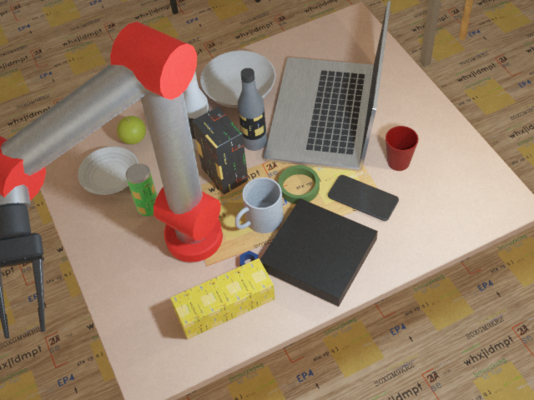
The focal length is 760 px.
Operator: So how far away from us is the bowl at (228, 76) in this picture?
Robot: roughly 1.94 metres
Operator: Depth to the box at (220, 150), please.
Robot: roughly 1.61 metres
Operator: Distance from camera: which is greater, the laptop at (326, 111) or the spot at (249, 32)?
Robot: the spot at (249, 32)
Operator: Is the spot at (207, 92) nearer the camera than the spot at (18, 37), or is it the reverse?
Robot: the spot at (207, 92)
